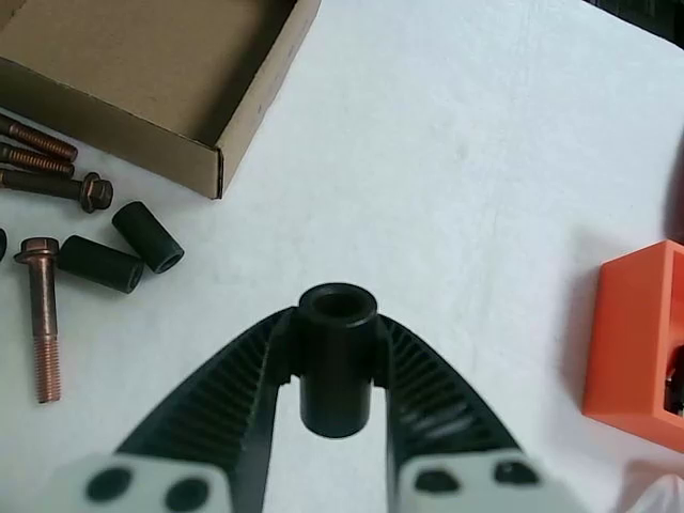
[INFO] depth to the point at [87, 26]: 0.274 m
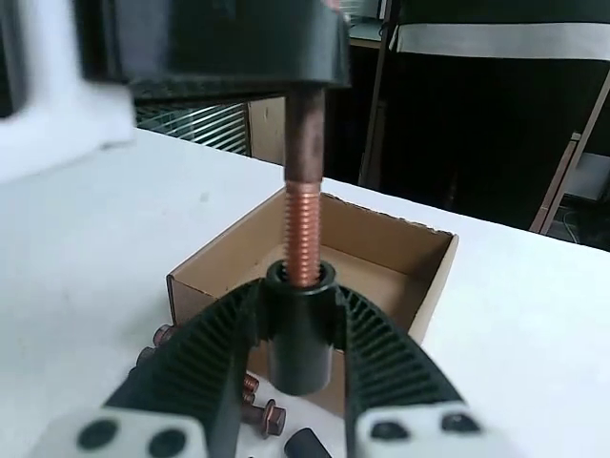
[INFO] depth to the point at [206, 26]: 0.079 m
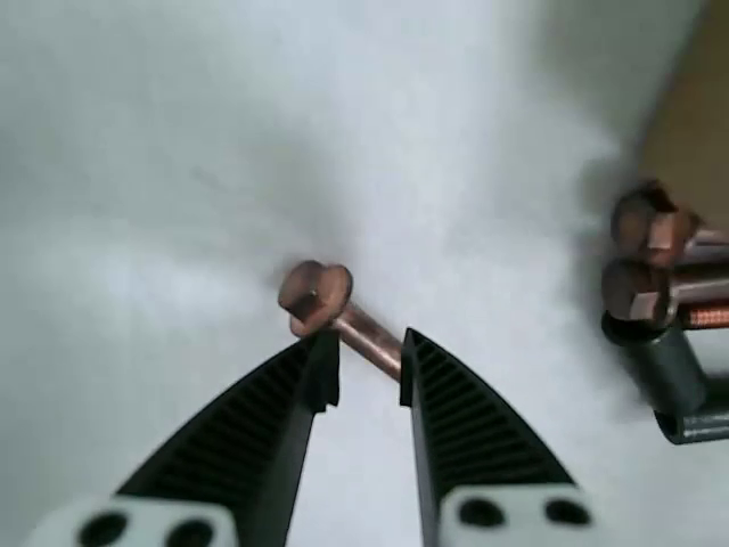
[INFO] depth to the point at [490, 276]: 0.137 m
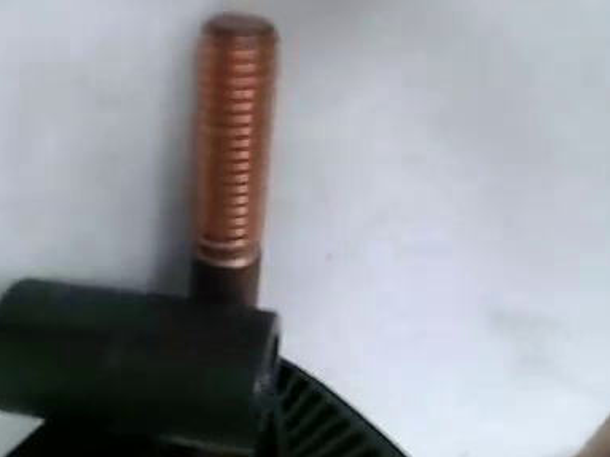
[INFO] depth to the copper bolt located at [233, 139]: 0.086 m
